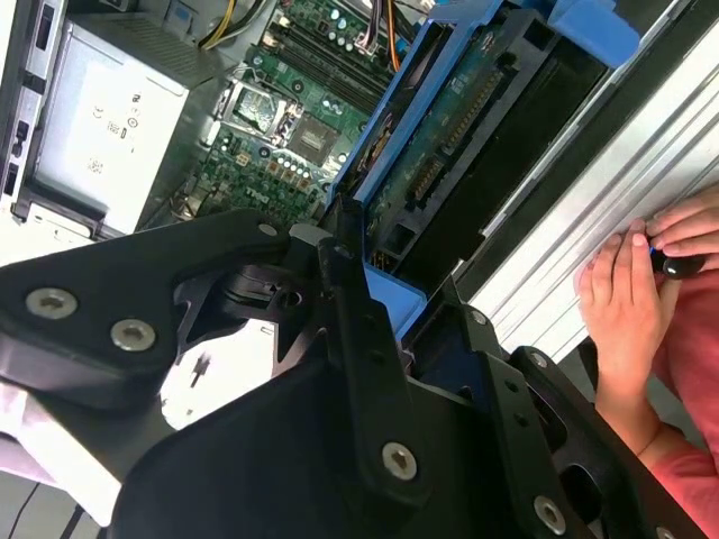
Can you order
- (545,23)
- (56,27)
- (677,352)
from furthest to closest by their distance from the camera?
1. (677,352)
2. (56,27)
3. (545,23)

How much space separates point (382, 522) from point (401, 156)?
0.365ft

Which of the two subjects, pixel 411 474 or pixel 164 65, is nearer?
pixel 411 474

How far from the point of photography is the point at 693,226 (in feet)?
1.531

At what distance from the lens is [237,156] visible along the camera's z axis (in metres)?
0.458

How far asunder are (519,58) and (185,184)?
1.390ft

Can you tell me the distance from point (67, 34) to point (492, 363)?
323 millimetres

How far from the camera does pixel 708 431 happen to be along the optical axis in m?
0.626

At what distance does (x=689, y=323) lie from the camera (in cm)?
64.0

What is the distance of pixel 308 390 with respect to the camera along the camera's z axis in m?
0.081

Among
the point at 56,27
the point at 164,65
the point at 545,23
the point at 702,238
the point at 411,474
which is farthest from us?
the point at 702,238

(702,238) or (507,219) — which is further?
(702,238)

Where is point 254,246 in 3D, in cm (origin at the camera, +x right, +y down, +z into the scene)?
(-2.4, -0.5, 10.4)

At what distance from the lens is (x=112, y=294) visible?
74 mm

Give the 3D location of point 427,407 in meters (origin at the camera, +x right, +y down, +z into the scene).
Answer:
(0.014, 0.028, 0.088)

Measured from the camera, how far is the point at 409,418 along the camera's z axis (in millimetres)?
74

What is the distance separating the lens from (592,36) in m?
0.101

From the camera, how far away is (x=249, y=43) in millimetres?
417

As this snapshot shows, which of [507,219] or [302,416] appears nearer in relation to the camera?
[302,416]

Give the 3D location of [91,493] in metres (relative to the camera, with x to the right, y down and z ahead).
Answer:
(-0.039, 0.033, 0.065)

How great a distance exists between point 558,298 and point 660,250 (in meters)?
0.127

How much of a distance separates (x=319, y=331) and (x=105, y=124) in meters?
0.291

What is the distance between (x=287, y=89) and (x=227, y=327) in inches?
14.68
